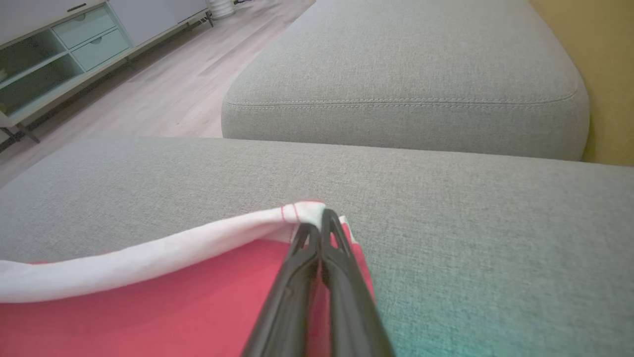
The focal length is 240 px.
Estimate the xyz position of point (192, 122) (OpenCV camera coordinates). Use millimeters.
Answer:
(-588, -359, 1143)

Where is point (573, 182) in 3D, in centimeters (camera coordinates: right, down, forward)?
(16.0, -1.0, 14.5)

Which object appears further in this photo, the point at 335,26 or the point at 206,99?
the point at 206,99

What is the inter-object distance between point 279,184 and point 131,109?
1729 millimetres

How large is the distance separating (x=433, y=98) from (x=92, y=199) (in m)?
0.387

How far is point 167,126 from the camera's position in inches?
46.31

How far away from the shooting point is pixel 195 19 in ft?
7.690

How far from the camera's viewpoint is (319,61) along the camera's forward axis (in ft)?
1.259

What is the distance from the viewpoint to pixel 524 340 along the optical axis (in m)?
0.092

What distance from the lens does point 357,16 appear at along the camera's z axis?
46.2cm

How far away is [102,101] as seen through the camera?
5.418 ft

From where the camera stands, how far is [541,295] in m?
0.102

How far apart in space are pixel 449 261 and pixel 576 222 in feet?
0.243

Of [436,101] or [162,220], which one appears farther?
[436,101]

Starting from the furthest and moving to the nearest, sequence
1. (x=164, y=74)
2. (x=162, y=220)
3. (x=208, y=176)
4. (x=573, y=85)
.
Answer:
(x=164, y=74)
(x=573, y=85)
(x=208, y=176)
(x=162, y=220)

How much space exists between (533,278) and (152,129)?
1.465 m

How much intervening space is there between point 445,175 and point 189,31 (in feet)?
11.001

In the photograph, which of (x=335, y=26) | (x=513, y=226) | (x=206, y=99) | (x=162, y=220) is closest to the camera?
(x=513, y=226)

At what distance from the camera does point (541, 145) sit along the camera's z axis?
0.284 metres

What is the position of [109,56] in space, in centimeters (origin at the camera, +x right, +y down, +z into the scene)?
(-151.1, -102.9, 169.8)

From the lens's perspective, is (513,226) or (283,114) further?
(283,114)

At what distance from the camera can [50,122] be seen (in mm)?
1640

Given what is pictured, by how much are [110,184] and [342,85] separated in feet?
0.998
